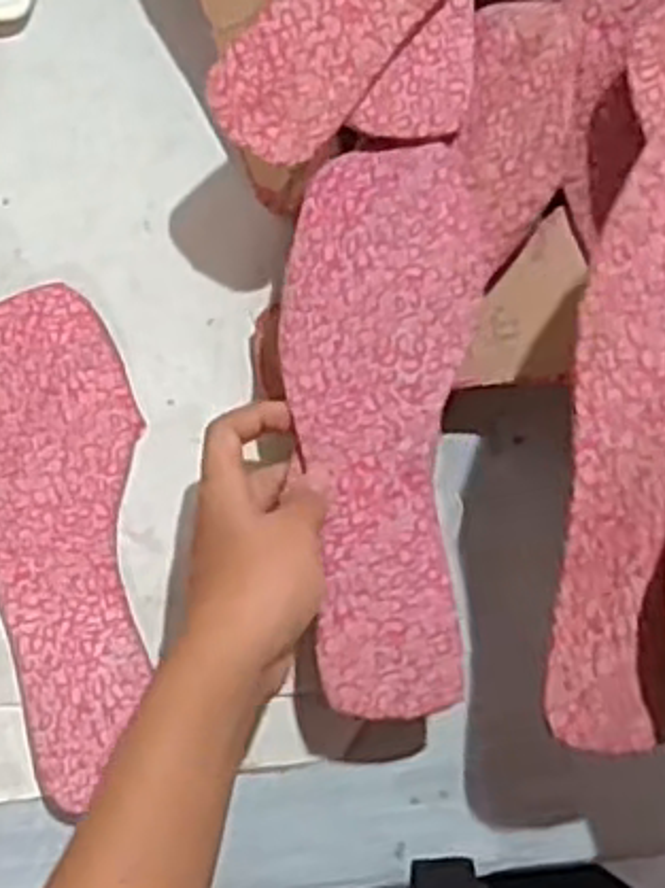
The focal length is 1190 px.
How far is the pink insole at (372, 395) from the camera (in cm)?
50.5
